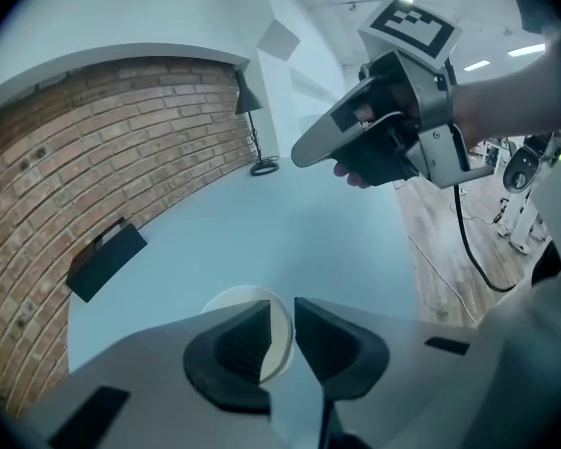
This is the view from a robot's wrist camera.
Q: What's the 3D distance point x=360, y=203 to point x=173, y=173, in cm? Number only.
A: 73.5
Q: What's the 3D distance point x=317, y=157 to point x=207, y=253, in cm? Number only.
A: 26.8
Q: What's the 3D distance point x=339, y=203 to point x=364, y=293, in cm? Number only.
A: 22.9
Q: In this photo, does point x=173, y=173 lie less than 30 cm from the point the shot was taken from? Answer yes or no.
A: No
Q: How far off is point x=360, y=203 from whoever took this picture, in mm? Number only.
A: 327
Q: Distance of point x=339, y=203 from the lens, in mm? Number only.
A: 344
